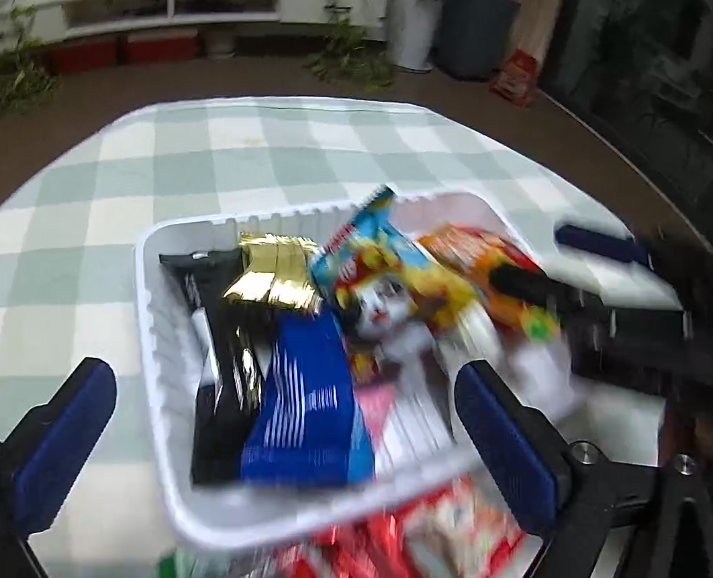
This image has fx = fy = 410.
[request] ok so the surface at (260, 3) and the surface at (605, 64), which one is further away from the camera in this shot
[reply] The surface at (605, 64).
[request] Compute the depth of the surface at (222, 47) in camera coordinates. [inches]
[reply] 65.9 inches.
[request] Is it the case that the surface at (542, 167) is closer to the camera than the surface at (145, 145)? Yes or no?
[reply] No.
